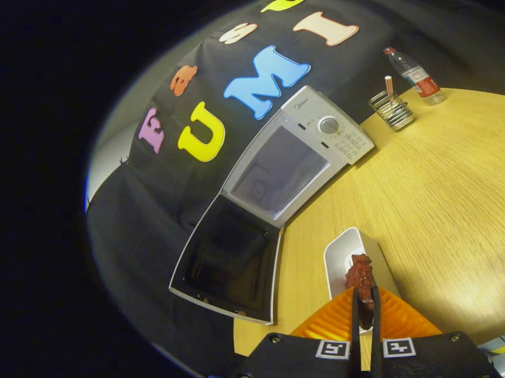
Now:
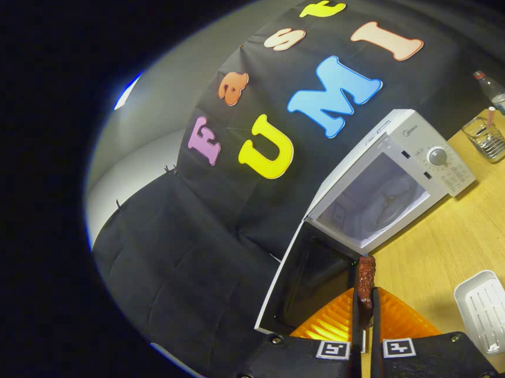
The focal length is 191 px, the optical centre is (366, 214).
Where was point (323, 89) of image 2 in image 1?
[256, 75]
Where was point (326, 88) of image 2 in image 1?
[258, 75]
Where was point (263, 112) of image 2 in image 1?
[202, 100]
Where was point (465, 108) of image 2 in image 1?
hidden
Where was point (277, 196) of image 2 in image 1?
[210, 178]
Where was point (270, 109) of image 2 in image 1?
[209, 97]
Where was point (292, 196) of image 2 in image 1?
[222, 176]
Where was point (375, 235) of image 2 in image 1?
[286, 206]
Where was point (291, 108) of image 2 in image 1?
[226, 94]
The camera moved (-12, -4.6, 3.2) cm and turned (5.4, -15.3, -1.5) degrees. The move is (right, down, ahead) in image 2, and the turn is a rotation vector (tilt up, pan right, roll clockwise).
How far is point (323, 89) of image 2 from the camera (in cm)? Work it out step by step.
In image 1: (256, 75)
Lens distortion: too large to triangulate
Depth ~ 60.1 cm
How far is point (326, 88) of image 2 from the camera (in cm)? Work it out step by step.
In image 1: (258, 75)
Lens distortion: too large to triangulate
Depth ~ 59.9 cm
